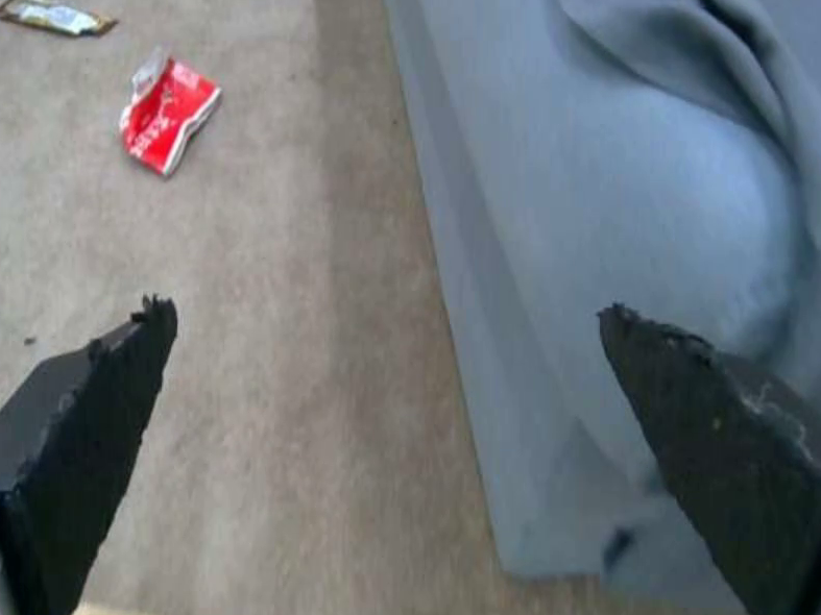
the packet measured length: 15.3 cm
